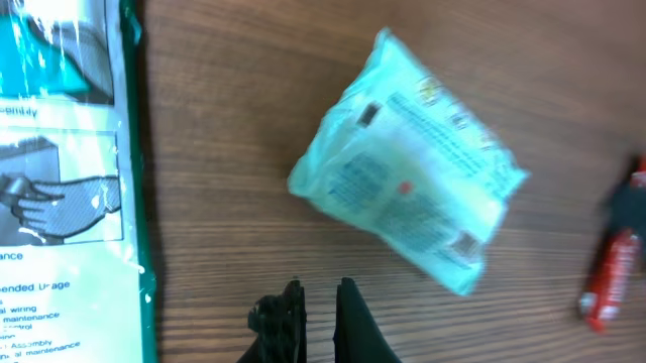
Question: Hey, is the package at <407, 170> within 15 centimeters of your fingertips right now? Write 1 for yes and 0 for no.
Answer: 1

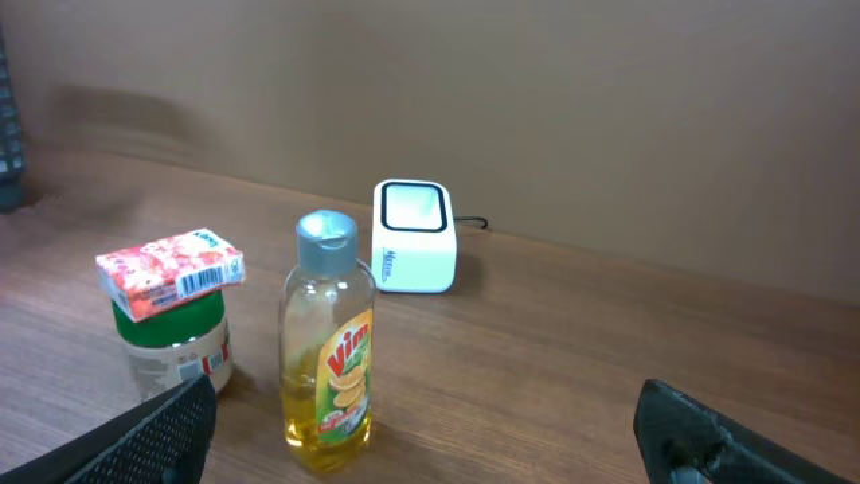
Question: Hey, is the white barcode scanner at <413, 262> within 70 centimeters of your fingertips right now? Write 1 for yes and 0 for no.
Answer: 1

